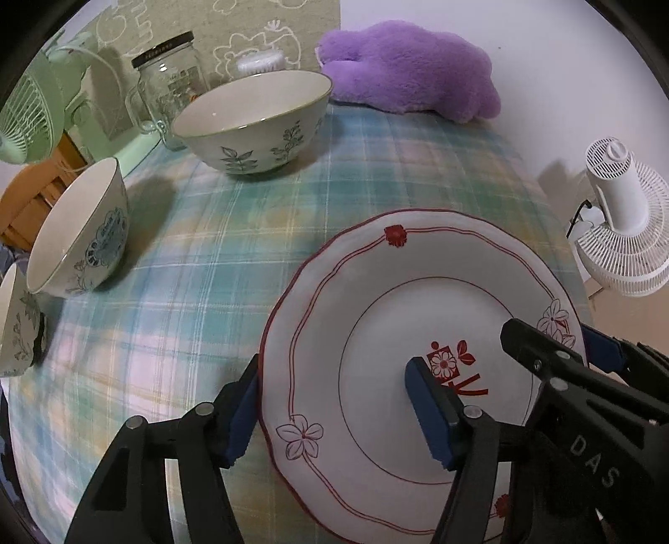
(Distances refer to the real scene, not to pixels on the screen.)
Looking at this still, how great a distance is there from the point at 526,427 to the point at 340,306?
97 millimetres

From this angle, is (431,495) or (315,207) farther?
(315,207)

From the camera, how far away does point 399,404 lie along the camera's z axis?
0.117 metres

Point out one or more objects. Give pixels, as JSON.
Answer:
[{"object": "blue-pattern bowl", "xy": [84, 234]}, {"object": "green fan", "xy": [29, 109]}, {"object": "glass jar", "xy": [171, 79]}, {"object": "purple plush", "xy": [410, 70]}, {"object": "large leaf-pattern bowl", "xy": [255, 121]}]

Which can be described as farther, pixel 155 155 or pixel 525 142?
pixel 525 142

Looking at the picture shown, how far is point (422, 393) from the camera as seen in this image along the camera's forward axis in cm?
9.3

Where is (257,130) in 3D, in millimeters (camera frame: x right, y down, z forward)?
(-47, -95, 125)

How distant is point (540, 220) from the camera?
17.5cm

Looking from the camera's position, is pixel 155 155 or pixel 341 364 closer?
pixel 341 364

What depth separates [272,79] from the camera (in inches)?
6.66

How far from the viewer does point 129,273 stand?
0.528 feet

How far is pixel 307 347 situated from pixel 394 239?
69 millimetres

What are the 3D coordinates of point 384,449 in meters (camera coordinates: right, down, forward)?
(0.023, 0.076, 0.106)

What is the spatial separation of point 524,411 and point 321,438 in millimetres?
117

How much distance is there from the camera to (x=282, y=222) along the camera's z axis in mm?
173

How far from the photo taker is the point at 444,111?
0.756ft

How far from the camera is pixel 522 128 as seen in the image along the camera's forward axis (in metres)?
0.302

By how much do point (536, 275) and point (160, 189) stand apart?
323mm
